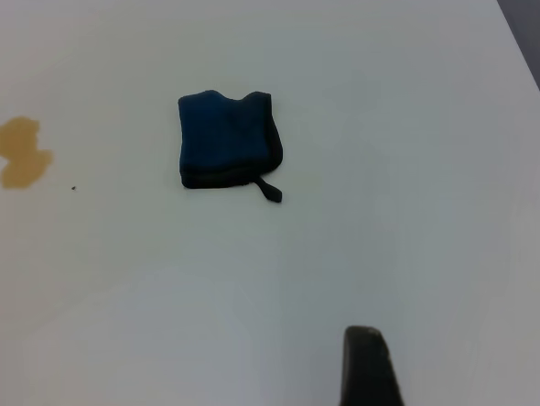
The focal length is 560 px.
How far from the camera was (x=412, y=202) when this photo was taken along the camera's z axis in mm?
568

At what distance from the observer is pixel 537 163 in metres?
0.59

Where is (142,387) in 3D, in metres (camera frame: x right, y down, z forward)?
(-0.108, 0.155, 0.467)

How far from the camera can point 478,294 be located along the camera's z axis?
0.51m

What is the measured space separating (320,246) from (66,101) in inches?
13.79

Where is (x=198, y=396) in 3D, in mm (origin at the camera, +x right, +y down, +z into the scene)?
(-60, 161, 462)

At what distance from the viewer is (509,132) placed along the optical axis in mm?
616

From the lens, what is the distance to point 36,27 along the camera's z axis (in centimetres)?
73.2

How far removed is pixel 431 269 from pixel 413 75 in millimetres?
258

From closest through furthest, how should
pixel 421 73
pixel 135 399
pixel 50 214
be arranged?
pixel 135 399 < pixel 50 214 < pixel 421 73

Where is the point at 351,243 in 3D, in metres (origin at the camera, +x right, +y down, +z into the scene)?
(0.079, 0.039, 0.541)

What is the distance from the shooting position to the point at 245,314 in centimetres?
50.2

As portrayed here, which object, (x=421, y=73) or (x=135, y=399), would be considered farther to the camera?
(x=421, y=73)

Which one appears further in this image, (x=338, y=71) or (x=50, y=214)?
(x=338, y=71)

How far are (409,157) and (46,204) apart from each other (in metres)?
0.38

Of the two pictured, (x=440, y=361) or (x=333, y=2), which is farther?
(x=333, y=2)

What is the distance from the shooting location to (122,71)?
68.2 cm

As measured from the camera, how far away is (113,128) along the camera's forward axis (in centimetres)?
63.0

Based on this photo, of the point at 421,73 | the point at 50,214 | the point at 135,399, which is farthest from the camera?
the point at 421,73

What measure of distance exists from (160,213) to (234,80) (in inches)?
7.92

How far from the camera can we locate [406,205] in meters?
0.56

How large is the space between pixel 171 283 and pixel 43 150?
226 millimetres

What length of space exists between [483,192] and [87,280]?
401 millimetres
